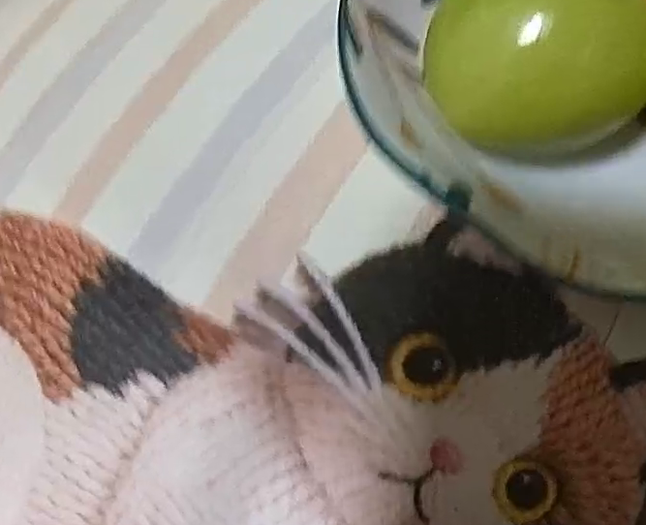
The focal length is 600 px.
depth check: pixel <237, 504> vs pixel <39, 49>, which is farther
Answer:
Pixel <39, 49> sits farther back.
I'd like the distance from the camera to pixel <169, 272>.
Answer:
Estimated at 160 mm.
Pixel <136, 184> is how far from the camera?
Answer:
It's 172 mm away.
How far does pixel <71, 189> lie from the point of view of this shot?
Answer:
Somewhere near 175 mm.
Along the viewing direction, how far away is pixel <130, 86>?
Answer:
187 mm from the camera.
